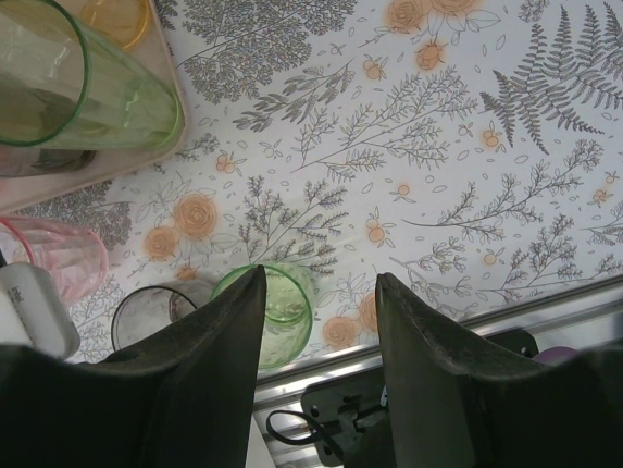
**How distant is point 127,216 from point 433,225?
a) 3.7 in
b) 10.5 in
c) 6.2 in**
b

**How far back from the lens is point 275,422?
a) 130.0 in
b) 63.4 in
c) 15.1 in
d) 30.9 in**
c

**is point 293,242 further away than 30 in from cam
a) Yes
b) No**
b

